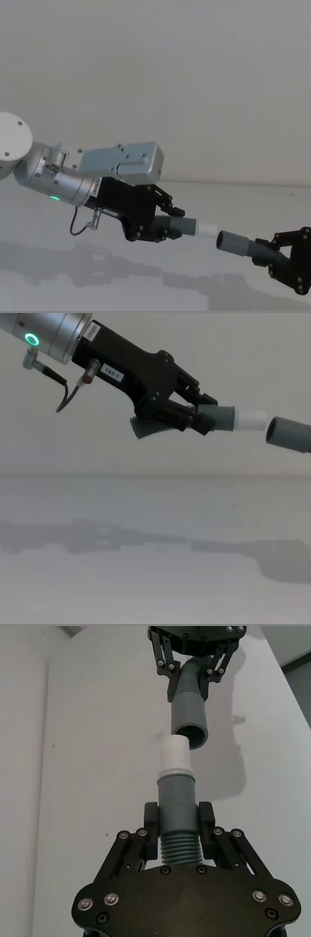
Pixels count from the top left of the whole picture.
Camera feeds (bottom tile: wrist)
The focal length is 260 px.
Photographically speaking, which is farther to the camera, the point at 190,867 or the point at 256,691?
the point at 256,691

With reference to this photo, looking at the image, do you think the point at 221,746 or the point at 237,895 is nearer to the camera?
the point at 237,895

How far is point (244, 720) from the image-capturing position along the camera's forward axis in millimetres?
335

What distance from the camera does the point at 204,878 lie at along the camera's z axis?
11.5cm

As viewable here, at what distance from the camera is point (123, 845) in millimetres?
148

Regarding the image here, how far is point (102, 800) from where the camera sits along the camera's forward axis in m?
0.387

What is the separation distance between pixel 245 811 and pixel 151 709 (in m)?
0.219

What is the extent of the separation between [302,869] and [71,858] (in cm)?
29.5

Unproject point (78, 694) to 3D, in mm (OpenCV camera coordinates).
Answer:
(-152, -173, 514)

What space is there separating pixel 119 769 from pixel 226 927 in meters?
0.321

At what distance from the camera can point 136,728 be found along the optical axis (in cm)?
40.8

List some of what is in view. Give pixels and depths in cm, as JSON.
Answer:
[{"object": "plug", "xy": [176, 754], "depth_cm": 17.7}, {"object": "socket", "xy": [190, 723], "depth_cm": 18.8}]

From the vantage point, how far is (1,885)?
361mm

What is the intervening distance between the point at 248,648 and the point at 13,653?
45.9 centimetres

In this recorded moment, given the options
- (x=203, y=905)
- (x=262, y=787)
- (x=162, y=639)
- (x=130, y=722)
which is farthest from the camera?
(x=130, y=722)

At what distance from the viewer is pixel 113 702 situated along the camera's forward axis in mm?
458

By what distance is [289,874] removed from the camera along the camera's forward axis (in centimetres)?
25.0

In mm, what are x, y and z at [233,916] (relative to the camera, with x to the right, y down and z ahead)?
(30, 53, 97)
